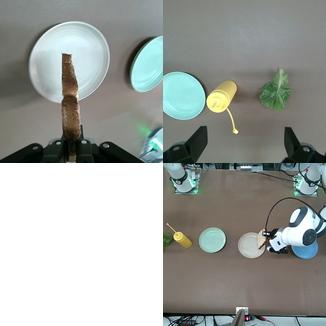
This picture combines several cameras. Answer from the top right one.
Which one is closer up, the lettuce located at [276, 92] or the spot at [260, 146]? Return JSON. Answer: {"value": "lettuce located at [276, 92]"}
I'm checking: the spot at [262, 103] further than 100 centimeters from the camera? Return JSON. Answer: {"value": false}
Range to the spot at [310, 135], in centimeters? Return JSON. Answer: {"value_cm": 54.9}
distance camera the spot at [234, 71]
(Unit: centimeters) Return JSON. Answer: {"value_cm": 52.4}
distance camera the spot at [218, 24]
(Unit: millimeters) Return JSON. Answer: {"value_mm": 492}
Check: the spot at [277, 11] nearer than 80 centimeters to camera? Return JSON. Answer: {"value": true}
